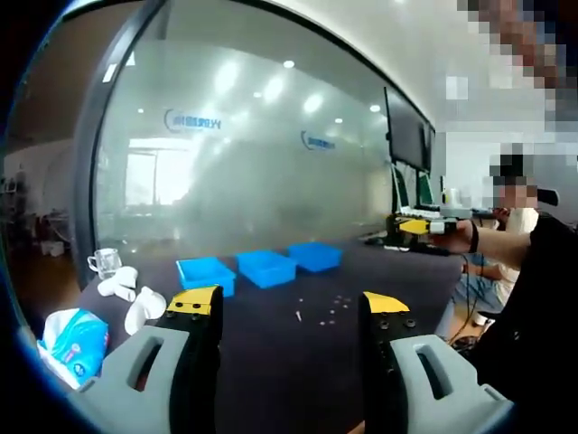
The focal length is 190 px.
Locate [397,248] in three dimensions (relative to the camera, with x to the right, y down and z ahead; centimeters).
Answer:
(44.5, 16.3, 72.9)

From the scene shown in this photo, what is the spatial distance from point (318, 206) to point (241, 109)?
602 mm

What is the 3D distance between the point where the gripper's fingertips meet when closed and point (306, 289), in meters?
0.344

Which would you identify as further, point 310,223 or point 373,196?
point 373,196

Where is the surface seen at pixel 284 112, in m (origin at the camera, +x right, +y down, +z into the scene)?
(-0.050, -0.469, 0.840)

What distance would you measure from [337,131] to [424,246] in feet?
2.575

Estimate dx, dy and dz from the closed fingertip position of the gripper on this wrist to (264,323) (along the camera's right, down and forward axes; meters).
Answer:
(-0.051, 0.149, 0.169)

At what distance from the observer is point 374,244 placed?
856 mm

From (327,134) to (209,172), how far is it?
2.196 ft

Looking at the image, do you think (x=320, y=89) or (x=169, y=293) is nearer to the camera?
(x=169, y=293)

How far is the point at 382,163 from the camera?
1.359 m

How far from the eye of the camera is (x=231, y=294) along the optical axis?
0.388 meters

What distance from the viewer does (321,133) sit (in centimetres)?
97.7

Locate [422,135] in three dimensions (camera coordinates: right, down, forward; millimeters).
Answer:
(911, -534, 1067)

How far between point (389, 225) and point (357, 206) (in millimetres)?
366

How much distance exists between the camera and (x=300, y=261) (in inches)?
23.71

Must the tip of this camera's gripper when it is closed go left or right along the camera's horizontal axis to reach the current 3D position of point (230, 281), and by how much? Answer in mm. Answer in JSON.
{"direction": "left", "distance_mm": 138}

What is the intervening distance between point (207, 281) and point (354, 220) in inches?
39.30

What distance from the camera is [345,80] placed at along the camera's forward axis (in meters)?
1.097

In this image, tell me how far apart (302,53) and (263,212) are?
38.15 inches

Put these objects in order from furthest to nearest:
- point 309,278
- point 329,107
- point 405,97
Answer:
point 405,97
point 329,107
point 309,278

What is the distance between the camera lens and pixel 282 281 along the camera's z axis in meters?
0.472

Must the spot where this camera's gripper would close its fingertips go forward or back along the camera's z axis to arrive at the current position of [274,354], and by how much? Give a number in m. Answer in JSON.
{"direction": "forward", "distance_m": 0.088}

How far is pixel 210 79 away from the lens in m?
0.620

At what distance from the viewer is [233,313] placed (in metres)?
0.317

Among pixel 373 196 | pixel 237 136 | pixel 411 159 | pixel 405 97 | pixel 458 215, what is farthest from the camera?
pixel 405 97

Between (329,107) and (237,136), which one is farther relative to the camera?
(329,107)
